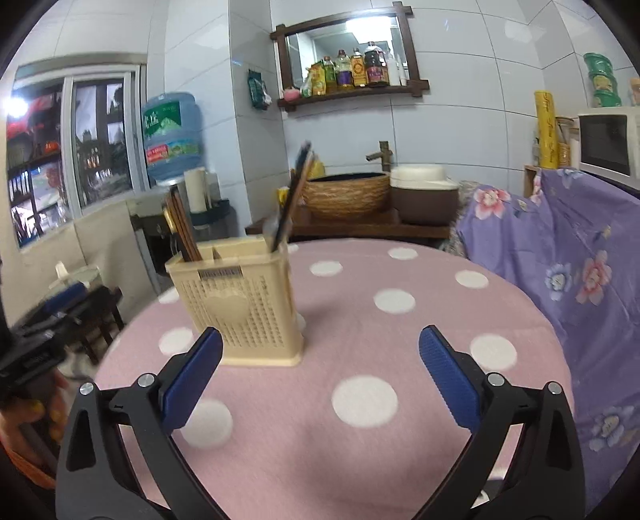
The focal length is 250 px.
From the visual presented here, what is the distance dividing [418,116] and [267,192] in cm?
82.5

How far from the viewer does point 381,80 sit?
85.1 cm

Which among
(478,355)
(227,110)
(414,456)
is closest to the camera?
(414,456)

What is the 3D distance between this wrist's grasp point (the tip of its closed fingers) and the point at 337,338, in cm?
22.6

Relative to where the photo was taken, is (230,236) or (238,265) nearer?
(238,265)

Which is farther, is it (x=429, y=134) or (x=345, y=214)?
(x=429, y=134)

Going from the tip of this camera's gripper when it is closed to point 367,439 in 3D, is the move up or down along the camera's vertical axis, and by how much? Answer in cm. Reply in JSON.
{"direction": "down", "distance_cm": 14.0}

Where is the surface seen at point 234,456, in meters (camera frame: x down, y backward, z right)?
(0.200, -0.177, -0.087)

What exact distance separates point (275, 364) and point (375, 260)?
13.46 inches

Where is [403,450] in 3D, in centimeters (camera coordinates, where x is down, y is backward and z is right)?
(18.1, -17.0, 7.8)

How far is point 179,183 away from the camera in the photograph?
813 millimetres

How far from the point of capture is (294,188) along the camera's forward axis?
8.40 inches

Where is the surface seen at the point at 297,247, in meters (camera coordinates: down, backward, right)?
(-0.031, -0.691, -0.066)

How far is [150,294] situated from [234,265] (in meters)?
1.107

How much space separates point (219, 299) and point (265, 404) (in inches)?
5.20

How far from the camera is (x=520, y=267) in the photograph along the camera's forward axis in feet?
1.857

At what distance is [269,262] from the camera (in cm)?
23.6

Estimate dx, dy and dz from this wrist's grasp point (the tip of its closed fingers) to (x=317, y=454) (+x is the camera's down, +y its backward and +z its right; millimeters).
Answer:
(151, -51, -4)

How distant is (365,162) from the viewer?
1.156 meters

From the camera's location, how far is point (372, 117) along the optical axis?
3.435 feet

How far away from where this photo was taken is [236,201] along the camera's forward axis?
103.8cm

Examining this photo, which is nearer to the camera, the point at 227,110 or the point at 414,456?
the point at 414,456

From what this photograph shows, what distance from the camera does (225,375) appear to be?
0.287 m

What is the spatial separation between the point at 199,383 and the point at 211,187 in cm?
107.2

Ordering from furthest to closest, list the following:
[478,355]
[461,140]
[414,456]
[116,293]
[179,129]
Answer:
1. [461,140]
2. [179,129]
3. [116,293]
4. [478,355]
5. [414,456]

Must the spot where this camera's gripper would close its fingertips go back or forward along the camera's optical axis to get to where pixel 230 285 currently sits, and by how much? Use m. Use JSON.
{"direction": "forward", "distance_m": 0.120}

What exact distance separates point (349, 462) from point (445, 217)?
724 mm
